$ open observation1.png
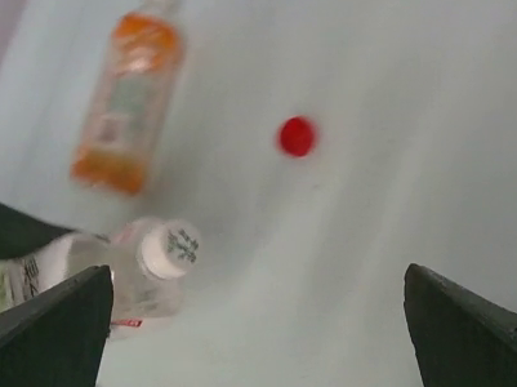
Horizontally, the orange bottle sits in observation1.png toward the left.
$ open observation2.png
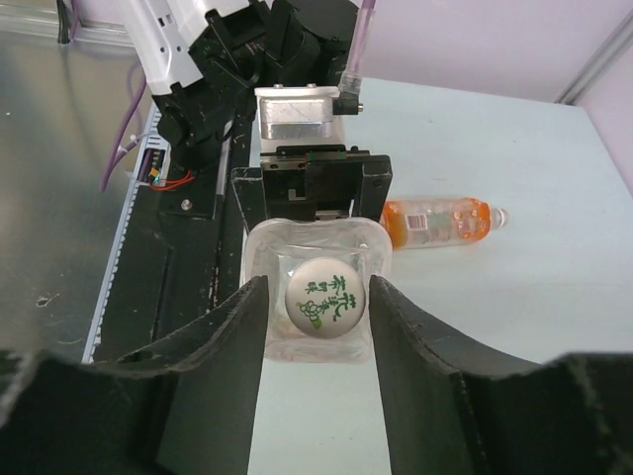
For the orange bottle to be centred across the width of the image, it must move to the left.
